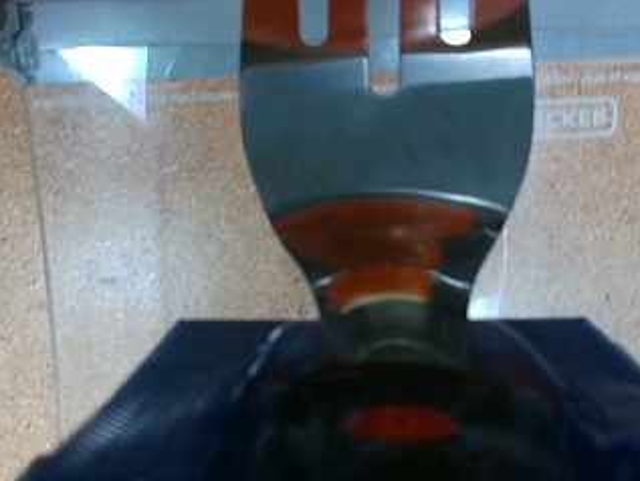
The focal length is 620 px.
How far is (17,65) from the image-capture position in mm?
177

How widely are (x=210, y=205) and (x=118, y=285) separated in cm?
4.8

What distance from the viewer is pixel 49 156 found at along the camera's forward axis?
0.803 feet

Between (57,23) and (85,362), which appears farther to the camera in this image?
(85,362)

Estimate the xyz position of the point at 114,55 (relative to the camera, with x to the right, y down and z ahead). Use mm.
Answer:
(-58, -52, 177)

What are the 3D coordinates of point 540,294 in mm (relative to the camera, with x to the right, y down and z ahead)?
(87, 21, 242)

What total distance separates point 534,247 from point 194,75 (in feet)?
0.475

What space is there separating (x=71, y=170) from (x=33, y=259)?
0.125 ft

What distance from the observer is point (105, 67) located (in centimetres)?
17.9

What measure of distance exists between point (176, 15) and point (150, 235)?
9.8cm

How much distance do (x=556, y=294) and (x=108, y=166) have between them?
7.19 inches

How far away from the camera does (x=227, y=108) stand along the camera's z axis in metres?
0.242

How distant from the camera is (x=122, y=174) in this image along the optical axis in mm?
244

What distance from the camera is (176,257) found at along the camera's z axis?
0.803 feet

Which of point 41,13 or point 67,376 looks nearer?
point 41,13

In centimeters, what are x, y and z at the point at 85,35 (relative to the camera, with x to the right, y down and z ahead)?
(-6.5, -5.7, 17.4)

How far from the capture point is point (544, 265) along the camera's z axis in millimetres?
242

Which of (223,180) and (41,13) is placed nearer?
(41,13)

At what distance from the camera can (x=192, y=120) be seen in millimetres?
243

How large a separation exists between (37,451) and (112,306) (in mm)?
65

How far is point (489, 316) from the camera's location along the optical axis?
24.4 centimetres
